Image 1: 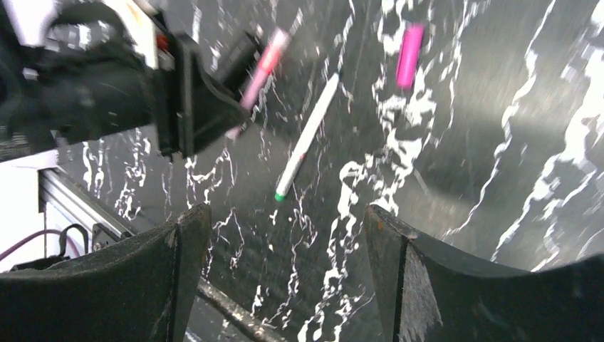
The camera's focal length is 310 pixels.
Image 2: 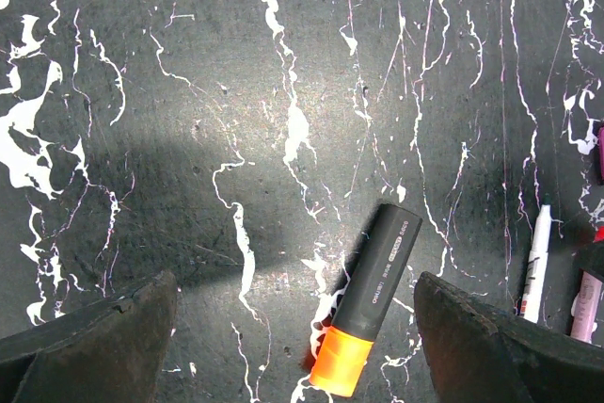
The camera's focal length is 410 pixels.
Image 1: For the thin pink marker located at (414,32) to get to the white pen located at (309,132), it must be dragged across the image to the left.
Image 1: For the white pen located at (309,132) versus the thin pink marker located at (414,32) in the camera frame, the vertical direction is down.
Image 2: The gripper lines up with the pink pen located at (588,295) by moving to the right.
